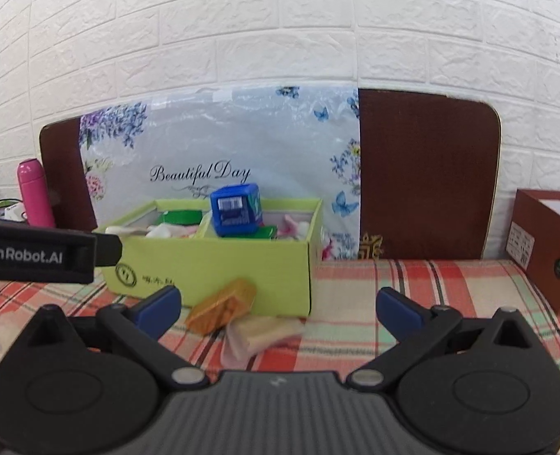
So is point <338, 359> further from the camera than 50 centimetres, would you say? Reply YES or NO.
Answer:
NO
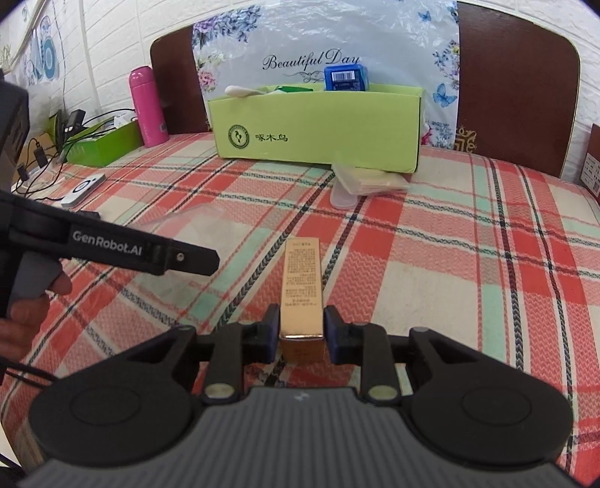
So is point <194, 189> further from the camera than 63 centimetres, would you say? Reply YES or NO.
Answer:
NO
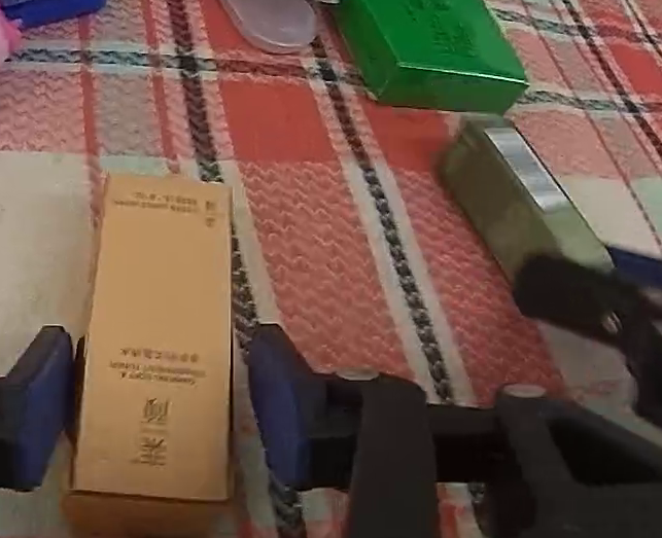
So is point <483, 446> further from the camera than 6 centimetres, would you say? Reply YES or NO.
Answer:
YES
